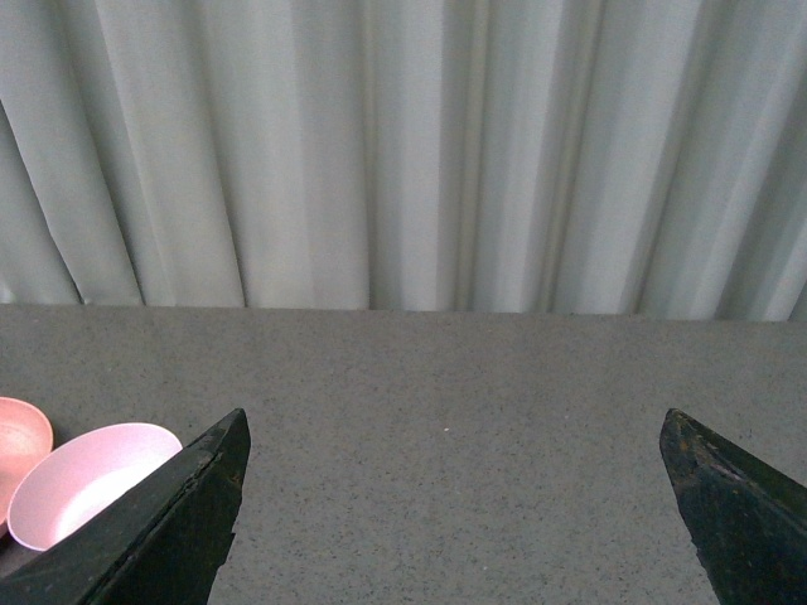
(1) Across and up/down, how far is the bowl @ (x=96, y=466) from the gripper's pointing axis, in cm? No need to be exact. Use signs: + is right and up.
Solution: (-27, -26)
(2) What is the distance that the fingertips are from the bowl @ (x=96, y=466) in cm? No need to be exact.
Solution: 44
